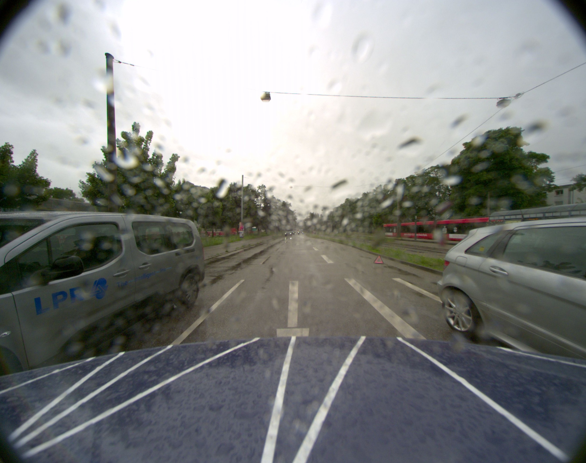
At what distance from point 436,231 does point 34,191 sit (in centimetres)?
4329

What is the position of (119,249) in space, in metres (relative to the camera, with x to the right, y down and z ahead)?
(-2.23, 0.20, 2.63)

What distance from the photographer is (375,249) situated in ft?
46.0

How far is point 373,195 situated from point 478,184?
1646 inches

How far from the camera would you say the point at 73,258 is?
2.43 metres

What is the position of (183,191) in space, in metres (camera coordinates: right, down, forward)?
(-15.58, -5.89, 28.83)

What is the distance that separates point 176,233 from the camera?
157 inches

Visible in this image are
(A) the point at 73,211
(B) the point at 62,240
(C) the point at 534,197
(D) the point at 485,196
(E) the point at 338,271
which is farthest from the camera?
(C) the point at 534,197

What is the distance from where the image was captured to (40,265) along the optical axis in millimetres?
1879

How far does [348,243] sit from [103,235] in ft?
63.6

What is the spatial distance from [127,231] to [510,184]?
48.9 meters

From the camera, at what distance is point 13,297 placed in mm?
1674

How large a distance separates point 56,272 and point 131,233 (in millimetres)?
846

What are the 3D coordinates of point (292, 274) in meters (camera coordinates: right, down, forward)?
(-0.05, 1.50, 7.65)

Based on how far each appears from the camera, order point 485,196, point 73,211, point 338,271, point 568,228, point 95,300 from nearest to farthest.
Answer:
point 95,300 < point 338,271 < point 568,228 < point 73,211 < point 485,196

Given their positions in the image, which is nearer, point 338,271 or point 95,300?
point 95,300

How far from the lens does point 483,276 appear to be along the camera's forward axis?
2.50m

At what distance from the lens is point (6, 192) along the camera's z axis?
10712 mm

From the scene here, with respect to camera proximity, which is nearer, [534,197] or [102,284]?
[102,284]

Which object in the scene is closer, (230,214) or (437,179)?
(230,214)

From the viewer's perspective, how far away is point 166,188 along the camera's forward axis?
42.0 ft

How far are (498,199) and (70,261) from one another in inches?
1962

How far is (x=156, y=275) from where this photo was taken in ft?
10.5
